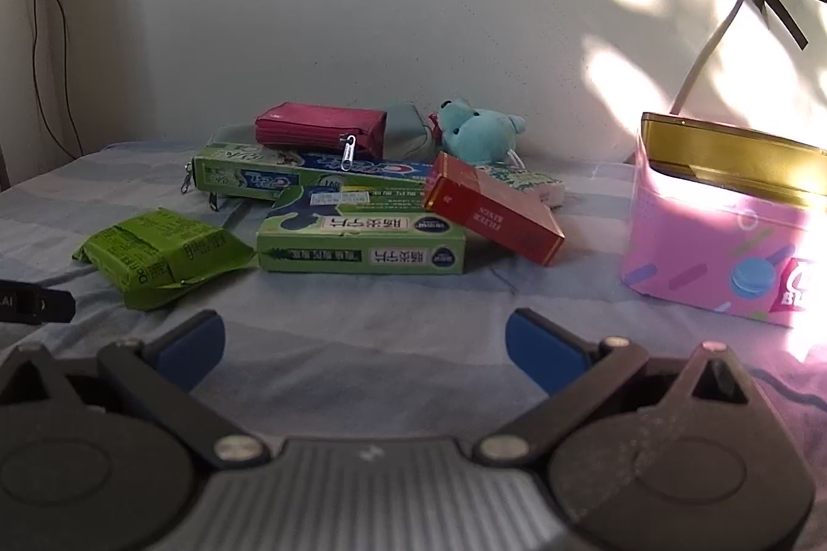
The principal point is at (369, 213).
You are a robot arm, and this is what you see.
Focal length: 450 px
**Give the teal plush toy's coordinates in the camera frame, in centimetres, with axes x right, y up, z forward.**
(9.6, 6.9, 40.0)

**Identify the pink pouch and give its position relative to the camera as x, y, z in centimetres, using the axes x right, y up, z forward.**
(-6.3, 6.8, 34.8)

